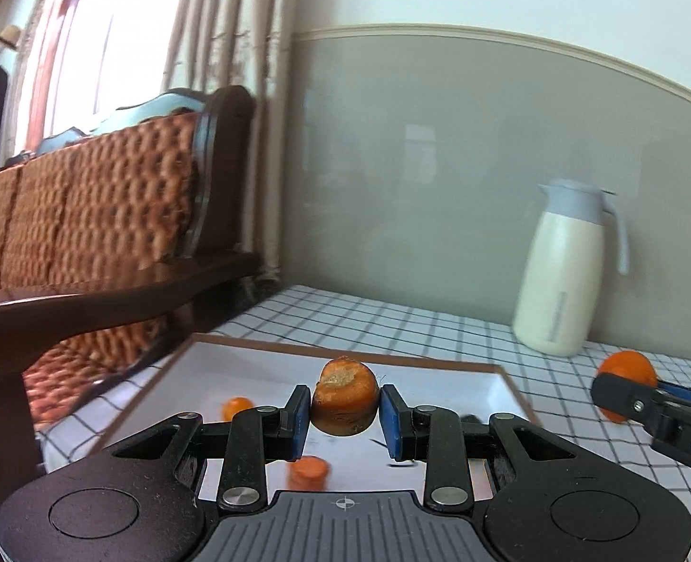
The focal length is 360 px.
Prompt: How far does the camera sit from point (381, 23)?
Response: 58.9 centimeters

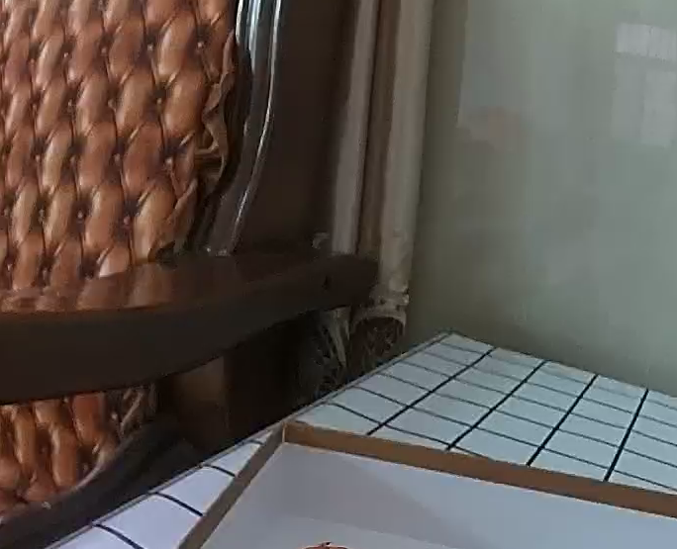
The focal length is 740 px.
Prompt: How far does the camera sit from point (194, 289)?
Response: 46.6 centimeters

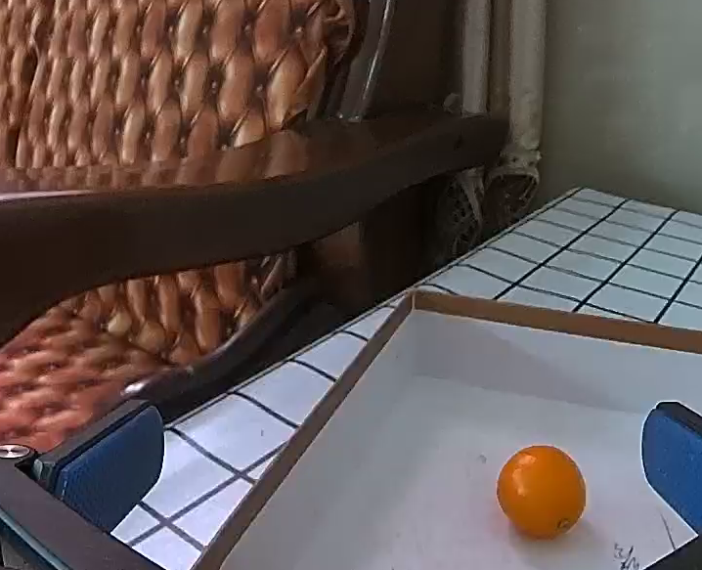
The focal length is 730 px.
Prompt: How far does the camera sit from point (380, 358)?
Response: 30.1 centimeters

